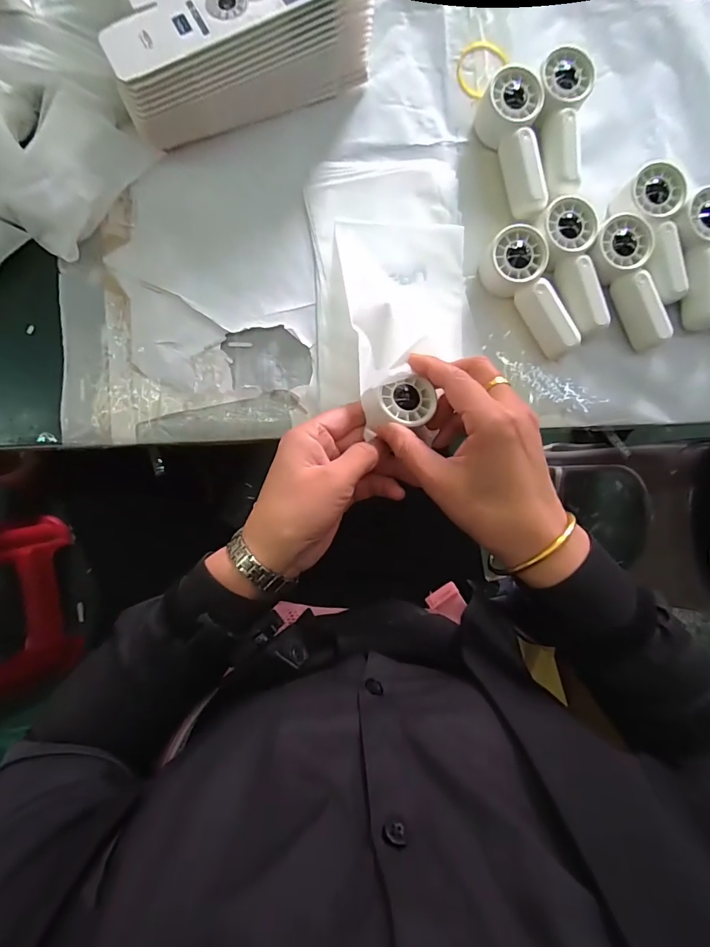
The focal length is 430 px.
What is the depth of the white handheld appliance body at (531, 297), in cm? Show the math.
Edge pixels: (491, 240), (581, 341)
Real size: about 11.2 cm
Size in the image = sqrt((581 - 491)^2 + (341 - 240)^2) = 135 px
Distance from the camera = focal length * real size / size in the image = 430 * 11.2 / 135 = 35.7 cm
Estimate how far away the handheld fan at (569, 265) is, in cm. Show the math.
Edge pixels: (558, 197), (598, 330)
Real size: about 11.7 cm
Size in the image = sqrt((598 - 558)^2 + (330 - 197)^2) = 139 px
Distance from the camera = focal length * real size / size in the image = 430 * 11.7 / 139 = 36.2 cm
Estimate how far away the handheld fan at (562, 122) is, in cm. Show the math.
Edge pixels: (569, 46), (561, 195)
Real size: about 12.7 cm
Size in the image = sqrt((569 - 561)^2 + (195 - 46)^2) = 149 px
Distance from the camera = focal length * real size / size in the image = 430 * 12.7 / 149 = 36.7 cm
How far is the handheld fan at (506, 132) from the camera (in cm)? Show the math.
Edge pixels: (511, 64), (518, 220)
Real size: about 13.3 cm
Size in the image = sqrt((518 - 511)^2 + (220 - 64)^2) = 156 px
Distance from the camera = focal length * real size / size in the image = 430 * 13.3 / 156 = 36.7 cm
